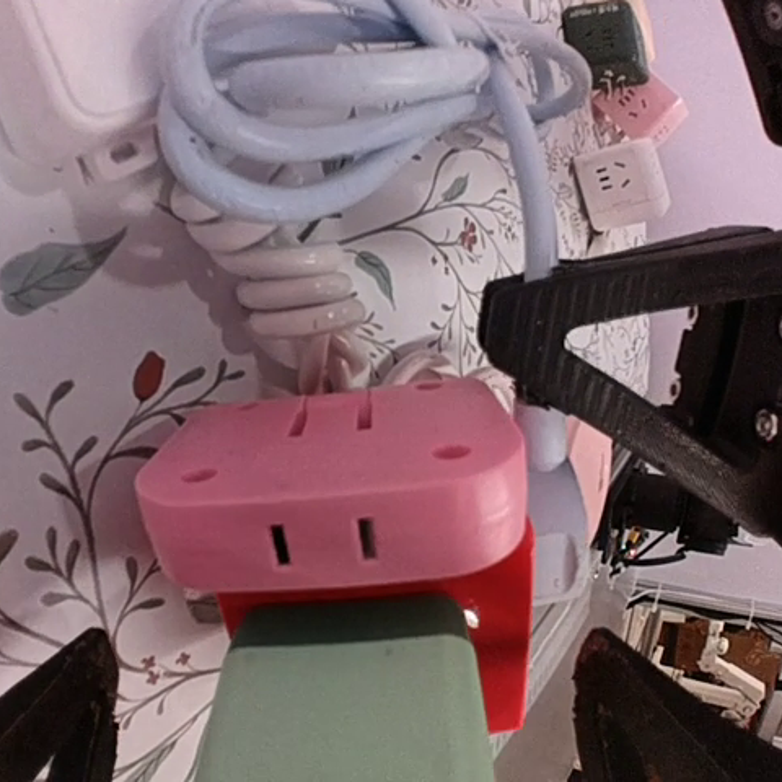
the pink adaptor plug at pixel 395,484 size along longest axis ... 60mm
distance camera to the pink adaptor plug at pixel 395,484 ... 78mm
